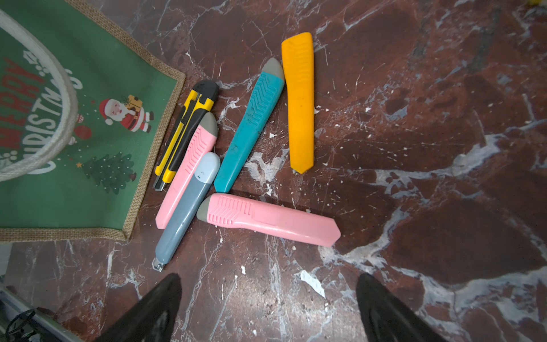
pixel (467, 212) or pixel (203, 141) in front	pixel (467, 212)
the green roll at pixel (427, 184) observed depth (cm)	Not found.
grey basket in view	False.
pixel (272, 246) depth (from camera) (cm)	20.0
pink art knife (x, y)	(273, 220)
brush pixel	Not found.
